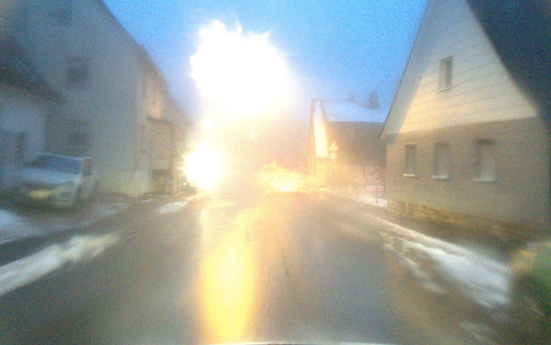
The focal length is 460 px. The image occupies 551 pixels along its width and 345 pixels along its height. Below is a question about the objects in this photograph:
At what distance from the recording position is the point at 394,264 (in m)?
7.64

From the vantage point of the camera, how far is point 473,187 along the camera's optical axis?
39.1 ft

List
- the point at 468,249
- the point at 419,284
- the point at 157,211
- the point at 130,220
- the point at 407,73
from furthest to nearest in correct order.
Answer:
1. the point at 157,211
2. the point at 407,73
3. the point at 130,220
4. the point at 468,249
5. the point at 419,284

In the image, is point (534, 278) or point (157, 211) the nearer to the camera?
point (534, 278)

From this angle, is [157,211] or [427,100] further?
[157,211]

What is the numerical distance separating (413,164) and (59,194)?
1115cm

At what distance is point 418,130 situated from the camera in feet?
48.1

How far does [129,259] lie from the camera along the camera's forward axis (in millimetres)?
7754

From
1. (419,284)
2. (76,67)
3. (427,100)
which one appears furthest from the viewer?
(76,67)

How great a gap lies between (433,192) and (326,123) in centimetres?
2425

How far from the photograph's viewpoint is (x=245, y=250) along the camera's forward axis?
28.6 feet

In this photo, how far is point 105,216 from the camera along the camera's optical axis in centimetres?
1410

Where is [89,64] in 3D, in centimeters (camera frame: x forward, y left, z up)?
(2145, 883, 462)

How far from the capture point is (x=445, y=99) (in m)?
13.2

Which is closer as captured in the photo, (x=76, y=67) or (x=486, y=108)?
(x=486, y=108)

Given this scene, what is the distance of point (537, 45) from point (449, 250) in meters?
5.22

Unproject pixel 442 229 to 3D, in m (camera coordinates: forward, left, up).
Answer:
(12.01, -4.20, -1.48)

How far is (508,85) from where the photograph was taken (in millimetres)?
10677

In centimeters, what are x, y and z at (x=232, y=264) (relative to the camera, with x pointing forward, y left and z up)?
(747, 77, -145)

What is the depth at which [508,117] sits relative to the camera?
10.7m

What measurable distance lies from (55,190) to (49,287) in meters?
8.71

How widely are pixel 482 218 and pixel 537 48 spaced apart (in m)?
4.03

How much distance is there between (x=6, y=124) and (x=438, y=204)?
46.2 ft
